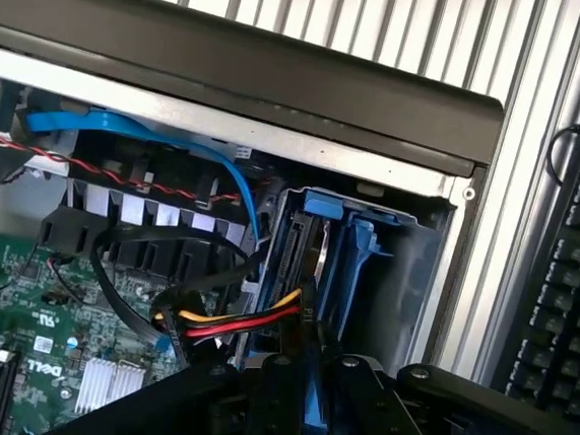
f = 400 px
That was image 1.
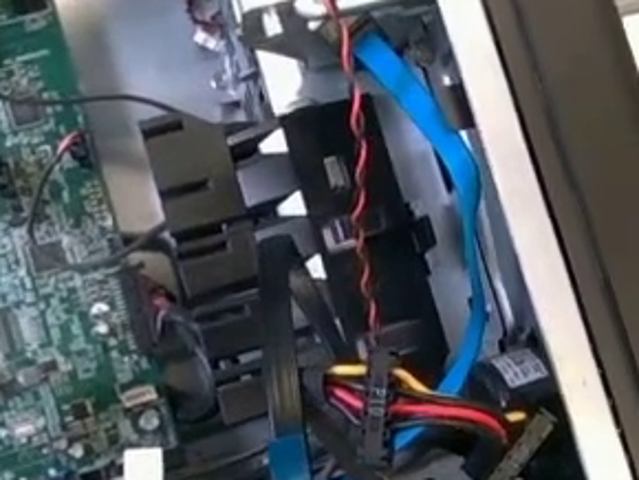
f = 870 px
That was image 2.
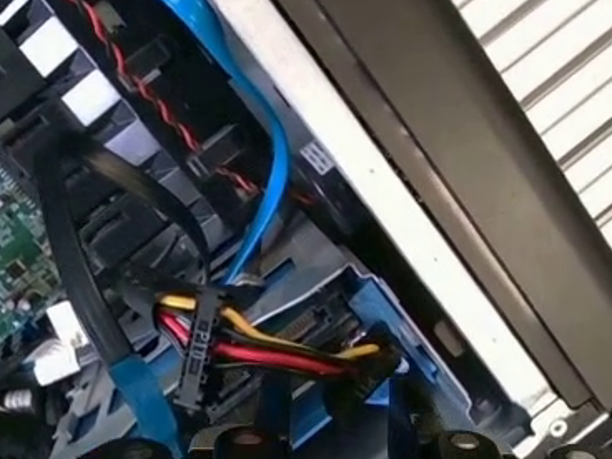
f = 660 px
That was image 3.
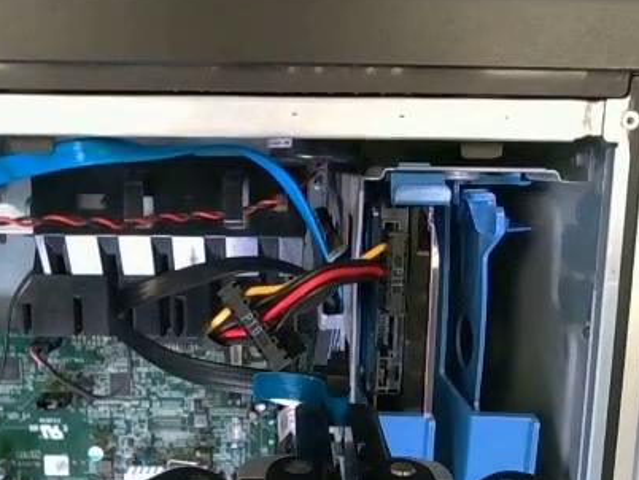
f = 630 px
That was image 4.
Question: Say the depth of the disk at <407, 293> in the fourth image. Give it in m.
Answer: about 0.194m

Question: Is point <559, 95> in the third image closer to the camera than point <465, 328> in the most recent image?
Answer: no

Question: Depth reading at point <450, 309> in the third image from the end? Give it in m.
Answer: about 0.279m

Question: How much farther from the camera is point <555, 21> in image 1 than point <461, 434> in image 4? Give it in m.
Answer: 0.135m

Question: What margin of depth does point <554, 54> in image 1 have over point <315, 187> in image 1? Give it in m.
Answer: about 0.161m

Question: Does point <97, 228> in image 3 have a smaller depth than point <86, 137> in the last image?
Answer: no

